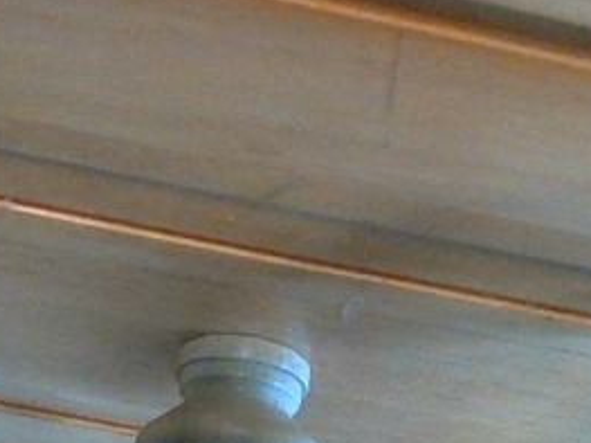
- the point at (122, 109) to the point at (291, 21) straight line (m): 0.019
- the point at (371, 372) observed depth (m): 0.127
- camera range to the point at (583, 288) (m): 0.103
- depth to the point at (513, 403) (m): 0.131
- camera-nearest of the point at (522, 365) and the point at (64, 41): point at (64, 41)
